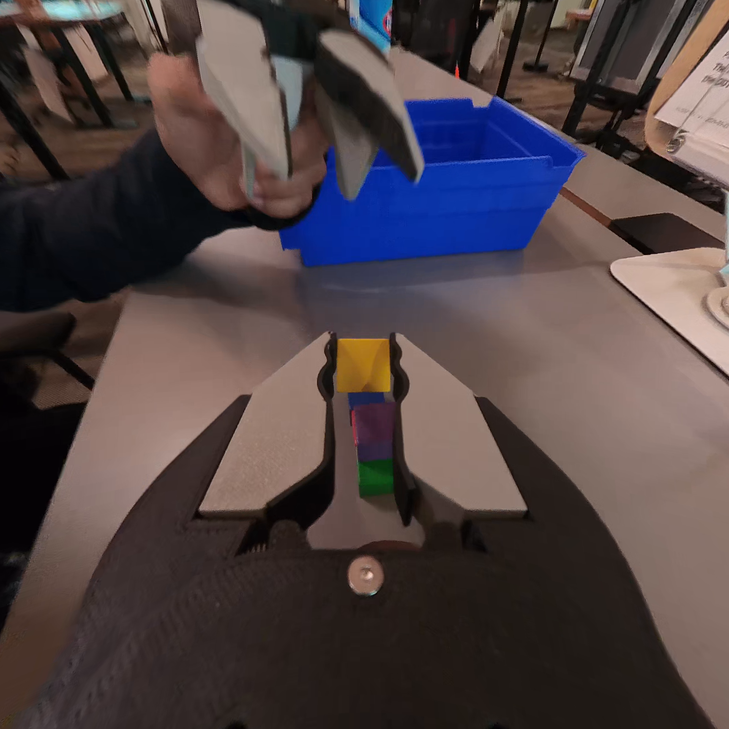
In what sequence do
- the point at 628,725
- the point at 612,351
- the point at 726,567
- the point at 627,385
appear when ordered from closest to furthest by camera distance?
1. the point at 628,725
2. the point at 726,567
3. the point at 627,385
4. the point at 612,351

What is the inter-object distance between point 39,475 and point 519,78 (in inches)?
232.37

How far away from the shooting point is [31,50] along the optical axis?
260.6cm

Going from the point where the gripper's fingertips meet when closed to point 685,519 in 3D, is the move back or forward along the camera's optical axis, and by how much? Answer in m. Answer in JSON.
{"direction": "forward", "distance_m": 0.036}

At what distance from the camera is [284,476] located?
0.070 meters

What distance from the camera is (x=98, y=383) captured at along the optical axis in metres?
0.250

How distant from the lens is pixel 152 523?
0.198 ft

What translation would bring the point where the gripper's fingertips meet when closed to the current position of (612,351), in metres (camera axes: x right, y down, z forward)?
(0.221, 0.002, 0.119)

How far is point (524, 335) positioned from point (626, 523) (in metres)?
0.158

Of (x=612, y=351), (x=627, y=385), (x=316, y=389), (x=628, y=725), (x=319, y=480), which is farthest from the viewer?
(x=612, y=351)

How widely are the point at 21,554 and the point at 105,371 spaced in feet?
0.740

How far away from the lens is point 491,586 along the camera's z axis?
48 millimetres

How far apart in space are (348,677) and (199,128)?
0.251 metres

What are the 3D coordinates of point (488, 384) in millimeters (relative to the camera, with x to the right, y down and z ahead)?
(101, 16, 250)

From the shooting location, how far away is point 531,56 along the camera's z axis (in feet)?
14.761

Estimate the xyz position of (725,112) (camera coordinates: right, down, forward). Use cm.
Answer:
(26.6, -18.6, 22.5)

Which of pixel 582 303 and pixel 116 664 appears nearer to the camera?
pixel 116 664

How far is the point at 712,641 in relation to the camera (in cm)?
15.4

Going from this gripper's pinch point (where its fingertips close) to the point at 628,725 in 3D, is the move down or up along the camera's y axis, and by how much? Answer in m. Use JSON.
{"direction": "down", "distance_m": 0.058}

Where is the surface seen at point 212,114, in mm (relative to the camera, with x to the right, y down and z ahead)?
(-84, -137, 168)

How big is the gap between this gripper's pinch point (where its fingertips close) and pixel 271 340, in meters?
0.153

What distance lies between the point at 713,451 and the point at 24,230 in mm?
608

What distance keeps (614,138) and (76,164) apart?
3987mm

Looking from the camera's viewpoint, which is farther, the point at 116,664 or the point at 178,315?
the point at 178,315

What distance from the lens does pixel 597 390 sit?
24.7cm

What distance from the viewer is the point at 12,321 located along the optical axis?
375 mm

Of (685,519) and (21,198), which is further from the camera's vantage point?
(21,198)
